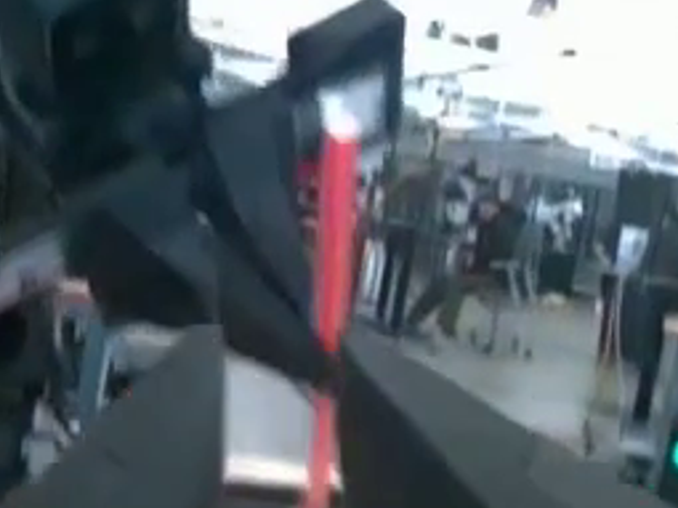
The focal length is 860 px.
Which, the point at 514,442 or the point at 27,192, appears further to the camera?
the point at 27,192

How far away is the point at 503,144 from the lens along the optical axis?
17.435 ft

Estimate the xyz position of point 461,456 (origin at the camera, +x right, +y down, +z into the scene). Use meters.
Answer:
(0.010, 0.017, 0.076)

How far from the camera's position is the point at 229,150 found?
25.0 centimetres

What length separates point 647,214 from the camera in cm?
489.6

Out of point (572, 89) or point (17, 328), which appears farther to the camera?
point (572, 89)

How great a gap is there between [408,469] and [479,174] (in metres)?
5.326

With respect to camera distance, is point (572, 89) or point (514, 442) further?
point (572, 89)

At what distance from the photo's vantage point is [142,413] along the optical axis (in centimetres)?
7.8

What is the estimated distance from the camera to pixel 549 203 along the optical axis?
5341mm

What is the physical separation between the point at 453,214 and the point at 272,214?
16.699 ft

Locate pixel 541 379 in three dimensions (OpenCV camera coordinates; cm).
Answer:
(110.1, 70.0, 511.5)

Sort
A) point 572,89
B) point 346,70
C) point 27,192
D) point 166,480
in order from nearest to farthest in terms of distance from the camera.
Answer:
point 166,480
point 27,192
point 346,70
point 572,89

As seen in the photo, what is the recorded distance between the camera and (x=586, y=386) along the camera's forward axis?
5039 millimetres

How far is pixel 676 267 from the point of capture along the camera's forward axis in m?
4.626

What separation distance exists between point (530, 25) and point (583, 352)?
1.884 m

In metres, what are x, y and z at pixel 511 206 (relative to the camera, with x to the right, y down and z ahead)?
(0.987, -0.285, 5.330)

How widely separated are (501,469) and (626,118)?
17.828ft

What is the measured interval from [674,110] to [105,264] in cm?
528.0

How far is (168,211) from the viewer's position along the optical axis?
0.243 meters

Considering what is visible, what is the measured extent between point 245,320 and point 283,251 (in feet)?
0.072

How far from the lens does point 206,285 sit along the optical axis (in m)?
0.242

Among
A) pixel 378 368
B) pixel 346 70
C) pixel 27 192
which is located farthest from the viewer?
pixel 346 70
